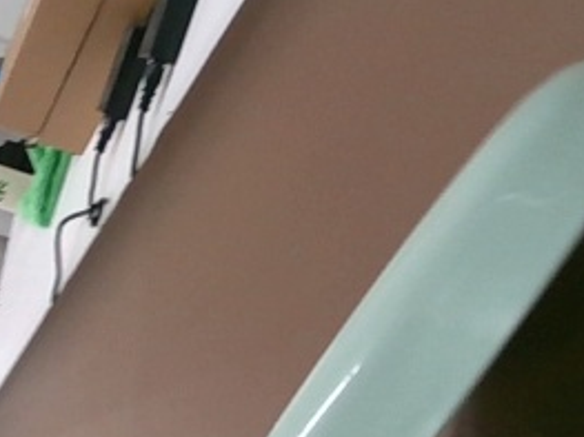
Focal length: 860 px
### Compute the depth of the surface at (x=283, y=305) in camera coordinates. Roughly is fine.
450 millimetres from the camera.

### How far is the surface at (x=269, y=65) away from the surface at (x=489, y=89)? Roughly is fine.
I get 254 millimetres.

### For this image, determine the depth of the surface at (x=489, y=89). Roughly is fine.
Roughly 346 millimetres.

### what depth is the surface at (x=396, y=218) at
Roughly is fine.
378 millimetres, roughly.

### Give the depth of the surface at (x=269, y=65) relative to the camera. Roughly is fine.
Maybe 576 millimetres.

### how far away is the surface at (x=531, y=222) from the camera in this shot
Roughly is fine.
About 164 millimetres.

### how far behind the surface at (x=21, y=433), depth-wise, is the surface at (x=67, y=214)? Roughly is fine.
Approximately 166 millimetres.

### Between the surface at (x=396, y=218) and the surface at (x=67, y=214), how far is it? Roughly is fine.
It comes to 783 millimetres.

